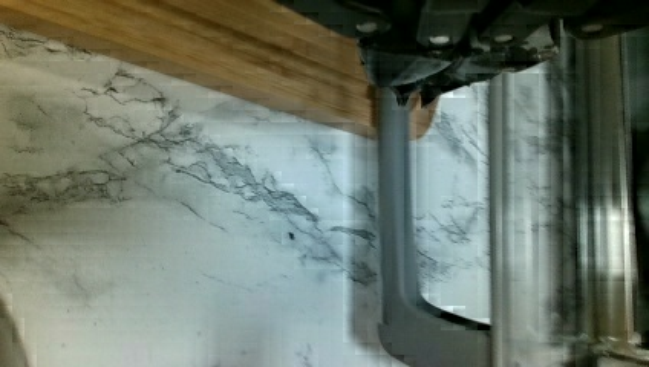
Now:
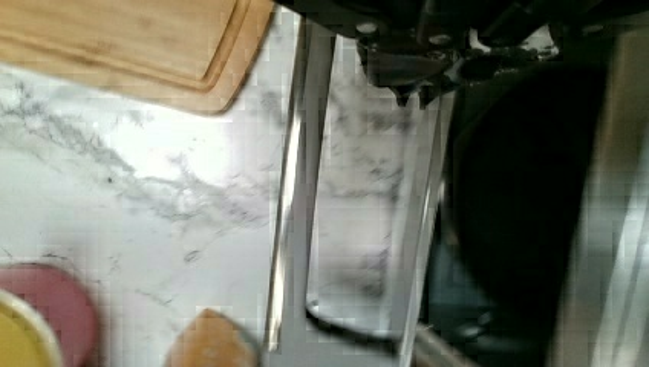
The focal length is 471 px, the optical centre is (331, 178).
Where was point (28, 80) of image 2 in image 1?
[176, 91]
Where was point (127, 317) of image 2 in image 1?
out of view
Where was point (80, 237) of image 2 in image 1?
[255, 330]
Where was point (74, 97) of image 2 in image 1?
[240, 118]
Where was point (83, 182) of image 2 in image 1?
[256, 243]
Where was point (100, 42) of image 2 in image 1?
[295, 38]
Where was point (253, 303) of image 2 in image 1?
out of view
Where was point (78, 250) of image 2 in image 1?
[254, 350]
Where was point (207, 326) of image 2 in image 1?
out of view
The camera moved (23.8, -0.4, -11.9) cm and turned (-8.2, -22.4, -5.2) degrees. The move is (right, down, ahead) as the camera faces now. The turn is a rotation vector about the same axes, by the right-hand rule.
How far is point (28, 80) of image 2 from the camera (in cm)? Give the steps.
Same point in image 1: (176, 91)
Lens distortion: small
Corrected for the turn = (176, 91) rotated by (8.2, 22.4, 5.2) degrees = (375, 19)
Shift in x = 375 − 28 = 347 px
Pixels from centre = 375 − 331 = 44 px
Depth = (focal length × move right − pixels from centre × move ahead) / shift = (471 × 23.8 − 44 × (-11.9)) / 347 = (11209.8 − (-523.6)) / 347 = 11733.4 / 347 = 33.8 cm
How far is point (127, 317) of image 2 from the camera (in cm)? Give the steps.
Same point in image 1: out of view, so can't triangulate
Depth ≈ 36.4 cm
